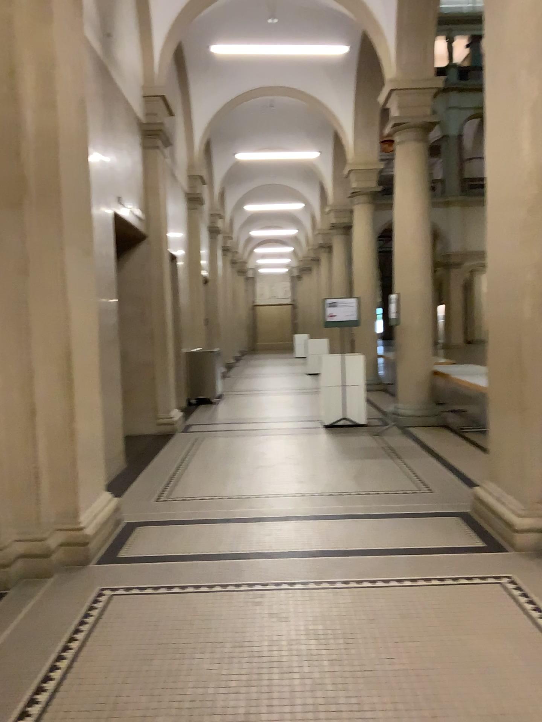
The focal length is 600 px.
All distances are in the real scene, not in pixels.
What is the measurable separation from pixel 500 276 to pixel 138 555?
2997mm

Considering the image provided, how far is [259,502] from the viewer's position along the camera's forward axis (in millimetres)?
4891

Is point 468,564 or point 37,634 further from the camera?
point 468,564

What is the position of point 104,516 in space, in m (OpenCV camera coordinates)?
(-1.20, 1.13, 4.32)

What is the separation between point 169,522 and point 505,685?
2.70m

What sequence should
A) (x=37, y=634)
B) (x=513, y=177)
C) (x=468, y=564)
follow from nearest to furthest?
1. (x=37, y=634)
2. (x=468, y=564)
3. (x=513, y=177)

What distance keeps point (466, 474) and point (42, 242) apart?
11.8ft

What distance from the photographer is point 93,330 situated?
4.12 m

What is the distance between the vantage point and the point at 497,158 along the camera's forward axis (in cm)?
387

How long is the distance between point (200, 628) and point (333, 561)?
3.42ft

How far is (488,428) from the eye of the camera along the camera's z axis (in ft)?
14.3

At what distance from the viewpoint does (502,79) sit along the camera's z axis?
385 cm

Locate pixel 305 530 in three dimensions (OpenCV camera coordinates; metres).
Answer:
(0.23, 1.21, 4.24)

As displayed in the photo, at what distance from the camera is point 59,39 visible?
3764 mm

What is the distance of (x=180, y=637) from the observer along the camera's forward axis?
113 inches

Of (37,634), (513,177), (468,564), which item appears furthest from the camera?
(513,177)

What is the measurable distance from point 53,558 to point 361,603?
1895mm

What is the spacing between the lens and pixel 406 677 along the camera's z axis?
2.51 meters

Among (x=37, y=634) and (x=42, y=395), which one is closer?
(x=37, y=634)

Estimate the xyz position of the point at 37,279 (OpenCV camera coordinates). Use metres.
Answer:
(-1.46, -0.50, 3.74)

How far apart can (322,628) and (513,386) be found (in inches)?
81.3

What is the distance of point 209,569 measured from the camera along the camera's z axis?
3639 mm
